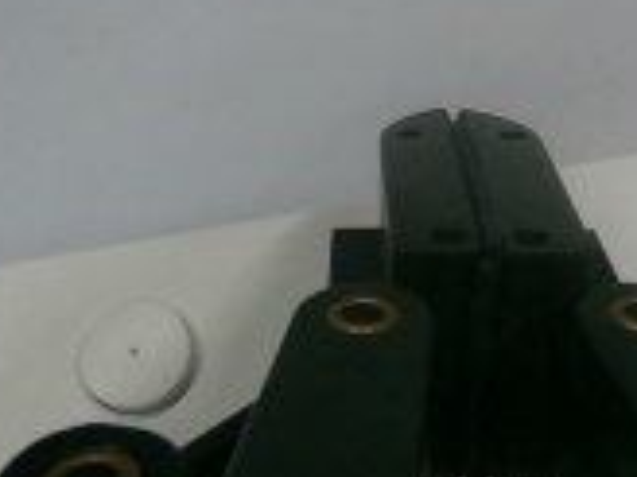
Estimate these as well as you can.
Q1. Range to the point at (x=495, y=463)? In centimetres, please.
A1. About 8.5 cm from the camera.

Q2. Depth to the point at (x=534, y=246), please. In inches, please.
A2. Looks like 3.2 in.

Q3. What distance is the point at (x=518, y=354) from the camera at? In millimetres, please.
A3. Looks like 81 mm.

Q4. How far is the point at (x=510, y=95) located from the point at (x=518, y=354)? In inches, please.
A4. approx 3.5 in

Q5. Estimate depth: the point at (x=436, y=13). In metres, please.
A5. The camera is 0.169 m from the point at (x=436, y=13).

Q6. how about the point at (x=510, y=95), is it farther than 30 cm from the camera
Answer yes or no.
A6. No

